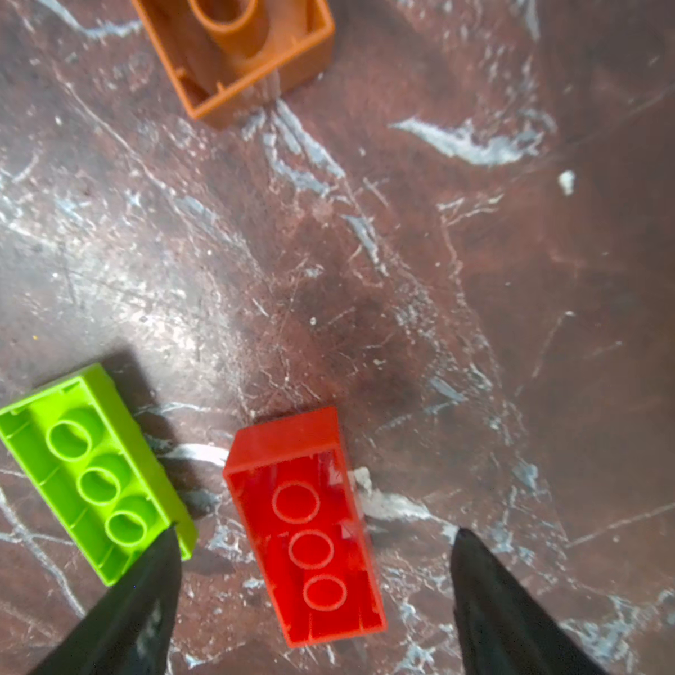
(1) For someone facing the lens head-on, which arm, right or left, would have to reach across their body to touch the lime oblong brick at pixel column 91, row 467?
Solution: left
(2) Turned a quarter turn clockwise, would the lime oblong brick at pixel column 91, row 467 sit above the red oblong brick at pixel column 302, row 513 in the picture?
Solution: yes
